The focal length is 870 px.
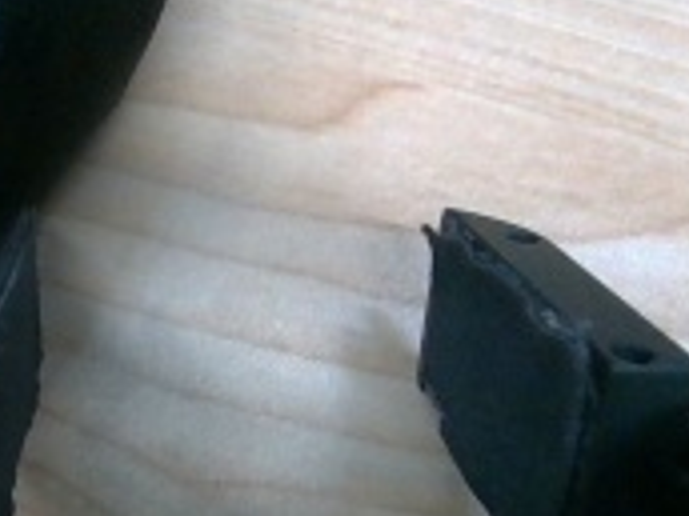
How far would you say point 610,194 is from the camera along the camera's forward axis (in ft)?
0.521

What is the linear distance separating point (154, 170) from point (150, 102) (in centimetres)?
1.4

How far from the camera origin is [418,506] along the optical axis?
0.149 metres

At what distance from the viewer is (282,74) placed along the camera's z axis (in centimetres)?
16.2

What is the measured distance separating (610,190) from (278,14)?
0.066 metres

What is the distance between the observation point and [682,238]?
0.157 metres

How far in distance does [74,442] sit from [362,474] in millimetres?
50

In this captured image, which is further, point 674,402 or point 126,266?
point 126,266

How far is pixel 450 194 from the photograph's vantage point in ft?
0.521

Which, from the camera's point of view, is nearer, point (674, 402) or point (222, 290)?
point (674, 402)

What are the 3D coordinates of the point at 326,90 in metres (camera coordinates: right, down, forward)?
(-0.004, -0.031, 0.162)

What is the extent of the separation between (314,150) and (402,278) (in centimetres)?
2.8

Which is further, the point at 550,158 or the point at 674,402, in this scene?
the point at 550,158

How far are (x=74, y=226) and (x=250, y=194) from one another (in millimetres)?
33

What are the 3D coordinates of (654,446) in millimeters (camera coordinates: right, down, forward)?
(25, 16, 80)

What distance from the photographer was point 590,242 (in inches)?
6.17

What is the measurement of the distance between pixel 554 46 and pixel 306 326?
6.6 cm

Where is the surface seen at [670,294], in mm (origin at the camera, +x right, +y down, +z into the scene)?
(51, 6, 156)

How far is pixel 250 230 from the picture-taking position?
157 millimetres

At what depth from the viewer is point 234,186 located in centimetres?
15.8

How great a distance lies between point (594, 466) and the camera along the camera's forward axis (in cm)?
8.0
